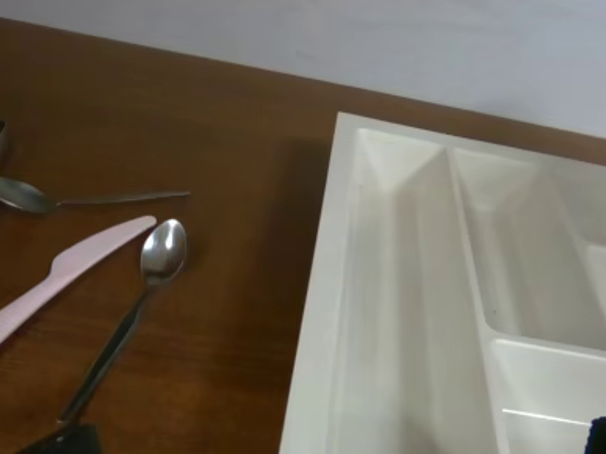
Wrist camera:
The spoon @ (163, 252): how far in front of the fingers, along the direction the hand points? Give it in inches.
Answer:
About 8.2 inches.
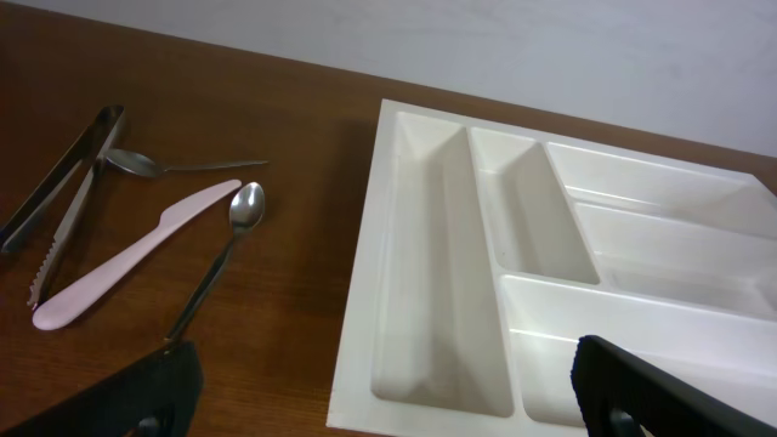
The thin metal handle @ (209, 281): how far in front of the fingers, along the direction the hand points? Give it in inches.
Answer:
About 6.0 inches.
